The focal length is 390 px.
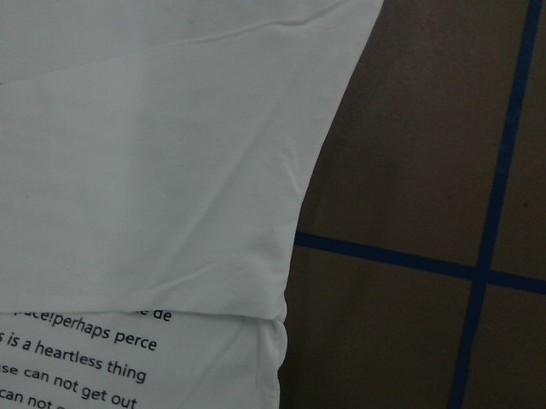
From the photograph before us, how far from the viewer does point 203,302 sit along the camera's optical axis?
287mm

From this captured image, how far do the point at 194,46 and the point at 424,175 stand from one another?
0.651ft

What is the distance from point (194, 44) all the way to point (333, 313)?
228mm

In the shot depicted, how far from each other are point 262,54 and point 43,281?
0.776 feet

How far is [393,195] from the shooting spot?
0.959ft

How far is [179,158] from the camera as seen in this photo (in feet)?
0.969

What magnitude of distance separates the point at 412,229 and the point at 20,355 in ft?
0.996

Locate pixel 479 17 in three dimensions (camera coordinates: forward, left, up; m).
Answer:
(0.294, -0.154, 0.139)

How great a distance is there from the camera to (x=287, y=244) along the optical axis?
0.284 m

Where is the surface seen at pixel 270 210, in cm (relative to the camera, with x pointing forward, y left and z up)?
(28.8, 0.3, -0.6)

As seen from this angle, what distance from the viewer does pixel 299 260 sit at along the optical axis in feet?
0.963

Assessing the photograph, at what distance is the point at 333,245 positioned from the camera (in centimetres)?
29.3

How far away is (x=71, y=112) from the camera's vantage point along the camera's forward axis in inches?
11.83

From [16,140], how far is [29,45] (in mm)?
75

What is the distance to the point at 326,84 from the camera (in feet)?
0.962

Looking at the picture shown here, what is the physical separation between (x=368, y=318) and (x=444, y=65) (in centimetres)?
19.6

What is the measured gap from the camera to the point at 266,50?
0.977ft

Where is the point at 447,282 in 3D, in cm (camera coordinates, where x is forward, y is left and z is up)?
(28.8, -12.7, -5.8)
